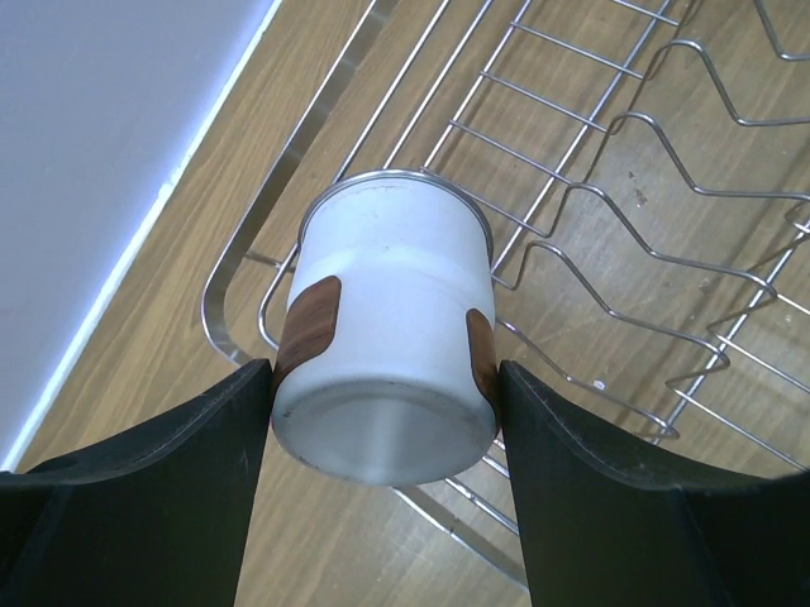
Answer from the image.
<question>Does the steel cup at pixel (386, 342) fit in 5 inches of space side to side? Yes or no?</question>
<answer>yes</answer>
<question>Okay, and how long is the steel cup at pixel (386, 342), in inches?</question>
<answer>My estimate is 4.0 inches.</answer>
